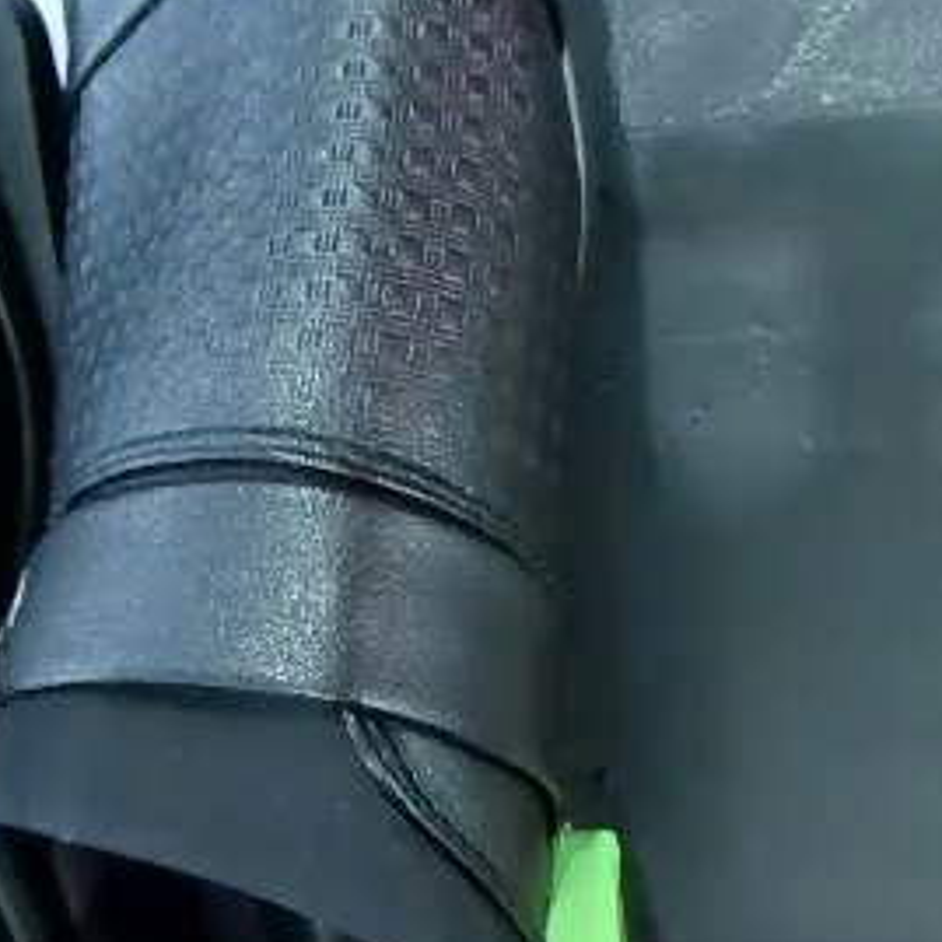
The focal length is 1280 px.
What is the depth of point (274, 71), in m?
0.133
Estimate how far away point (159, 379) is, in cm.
12.7
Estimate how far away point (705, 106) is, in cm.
20.2
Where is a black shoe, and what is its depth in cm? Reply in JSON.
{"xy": [316, 299], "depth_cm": 12.7}
